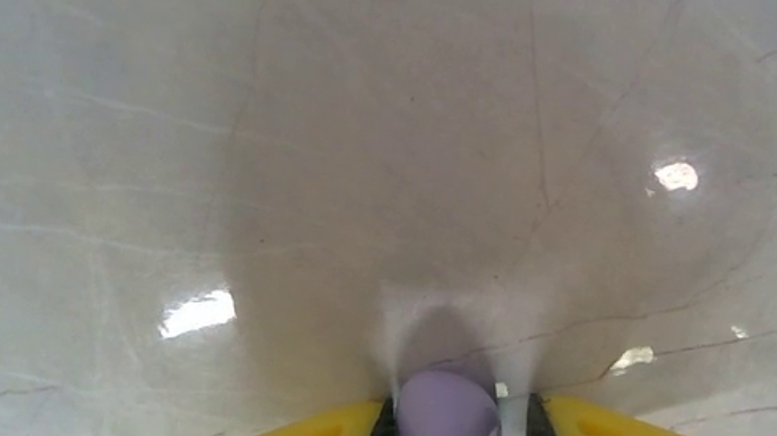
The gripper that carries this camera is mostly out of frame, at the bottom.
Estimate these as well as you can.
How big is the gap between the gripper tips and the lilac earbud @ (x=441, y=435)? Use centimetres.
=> 1 centimetre
